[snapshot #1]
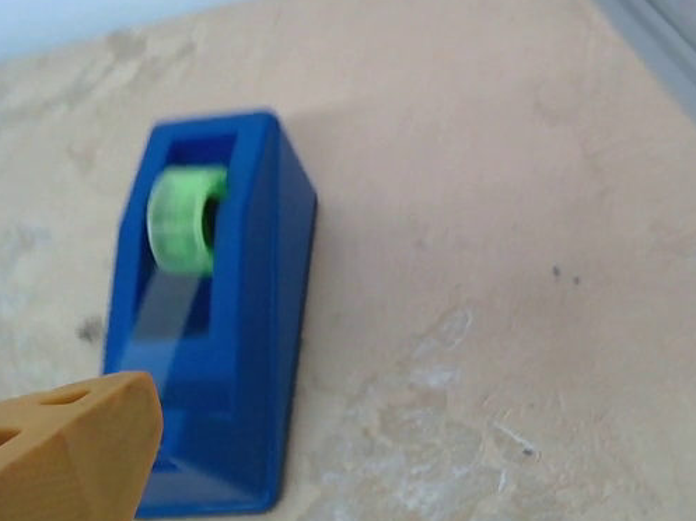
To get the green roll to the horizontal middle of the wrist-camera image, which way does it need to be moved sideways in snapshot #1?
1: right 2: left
1: right
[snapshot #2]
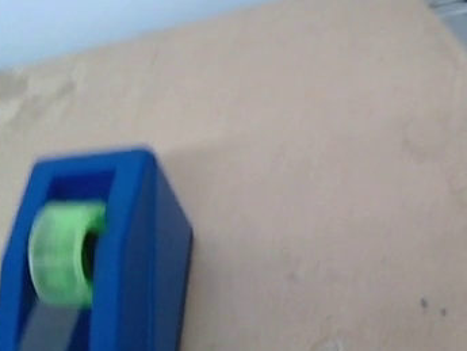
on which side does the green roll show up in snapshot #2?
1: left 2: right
1: left
